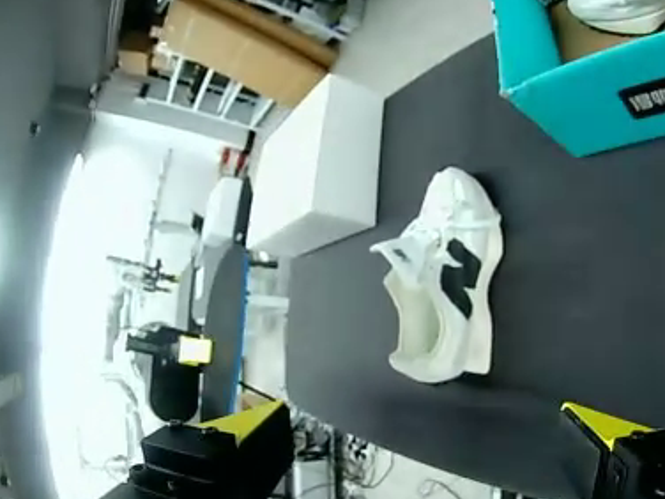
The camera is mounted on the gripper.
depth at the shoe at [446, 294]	0.42 m
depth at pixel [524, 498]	0.85 m
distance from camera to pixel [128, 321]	2.30 m
